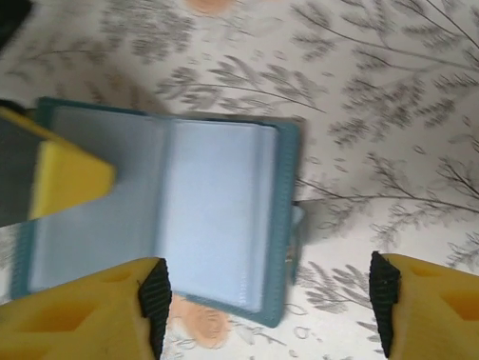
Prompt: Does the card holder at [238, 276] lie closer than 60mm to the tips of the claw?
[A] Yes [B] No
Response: B

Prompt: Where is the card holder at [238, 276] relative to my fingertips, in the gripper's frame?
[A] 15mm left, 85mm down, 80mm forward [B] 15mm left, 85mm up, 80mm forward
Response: A

